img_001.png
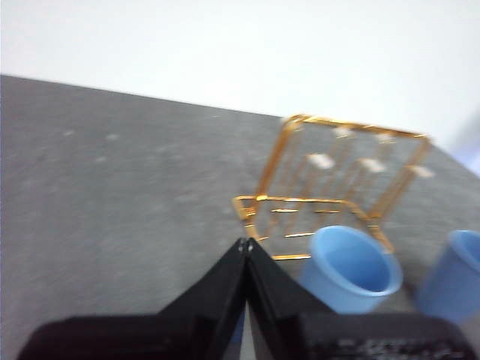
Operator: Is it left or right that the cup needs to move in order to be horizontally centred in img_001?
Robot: left
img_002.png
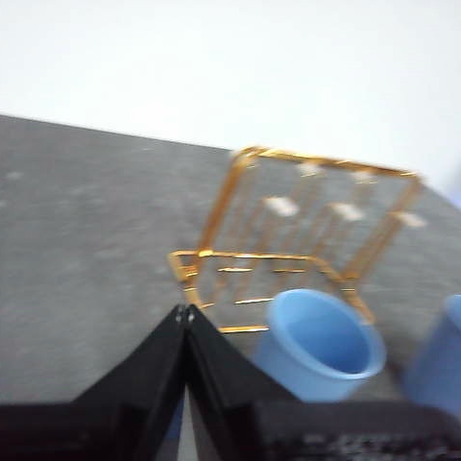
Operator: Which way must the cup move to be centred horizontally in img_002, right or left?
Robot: left
